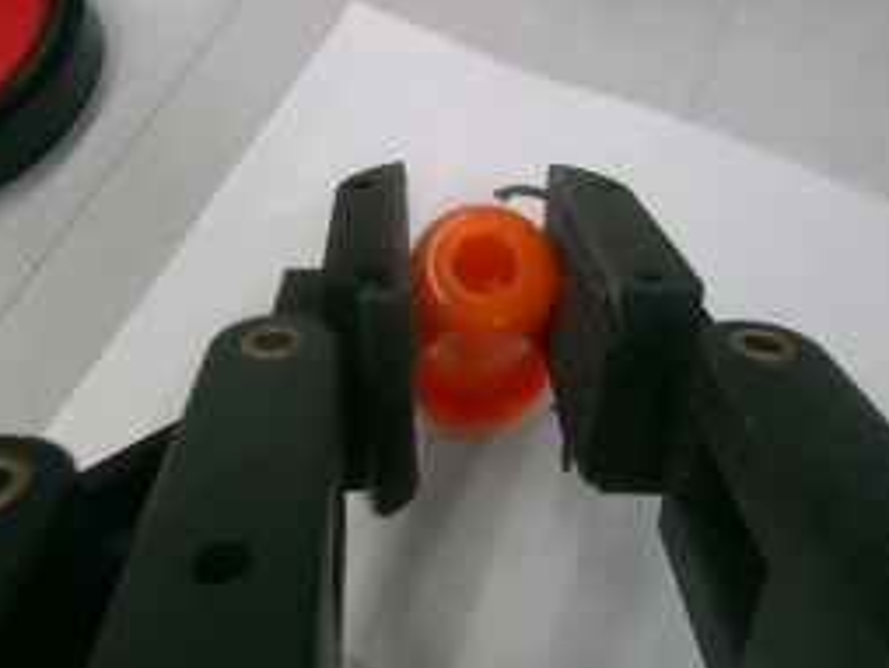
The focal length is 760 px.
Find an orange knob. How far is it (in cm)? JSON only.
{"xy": [481, 253], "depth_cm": 10.4}
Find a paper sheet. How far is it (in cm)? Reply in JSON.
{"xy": [512, 603], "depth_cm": 10.6}
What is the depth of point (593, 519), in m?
0.111
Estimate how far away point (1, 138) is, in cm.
12.8
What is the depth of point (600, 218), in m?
0.093
